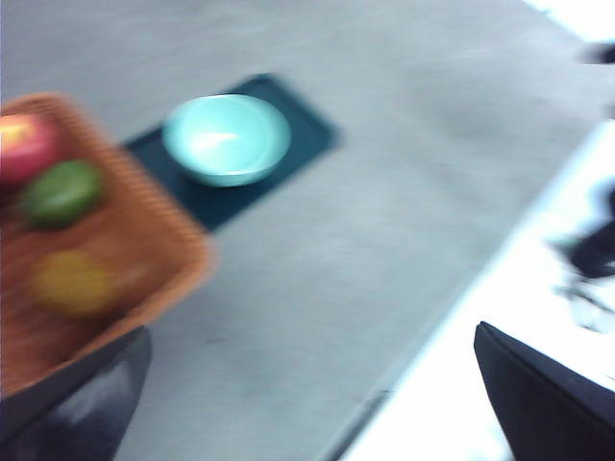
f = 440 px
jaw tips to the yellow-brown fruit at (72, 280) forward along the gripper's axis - 240 millimeters
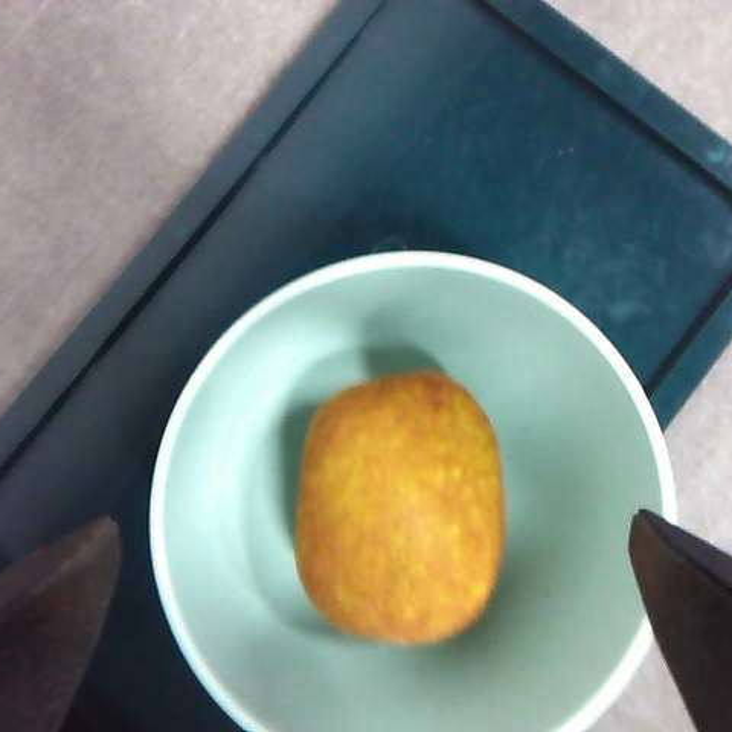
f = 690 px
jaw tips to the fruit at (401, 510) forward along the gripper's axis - 43 millimeters
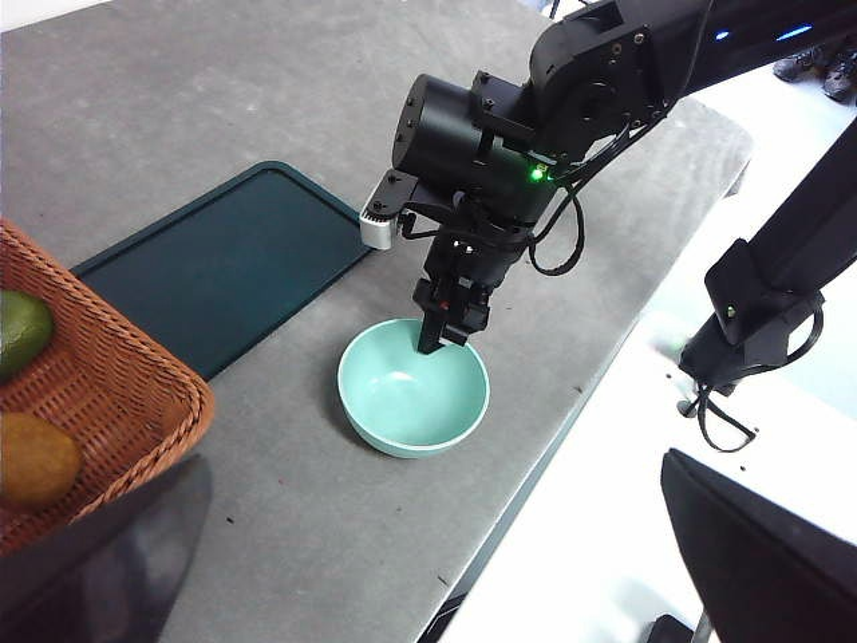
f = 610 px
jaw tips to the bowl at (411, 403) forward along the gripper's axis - 359 millimeters
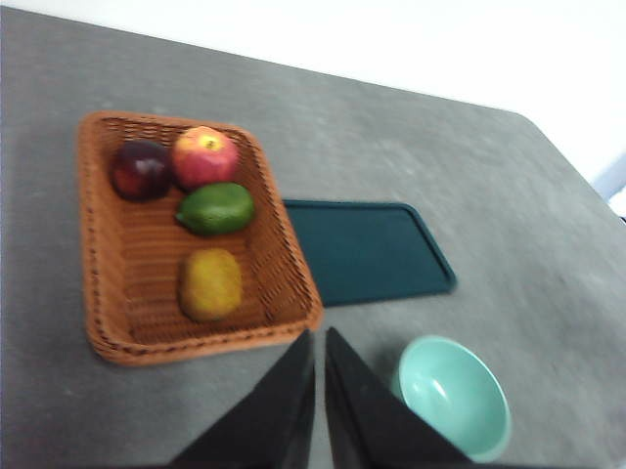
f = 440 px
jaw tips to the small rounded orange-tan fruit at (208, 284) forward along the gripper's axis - 250 millimeters
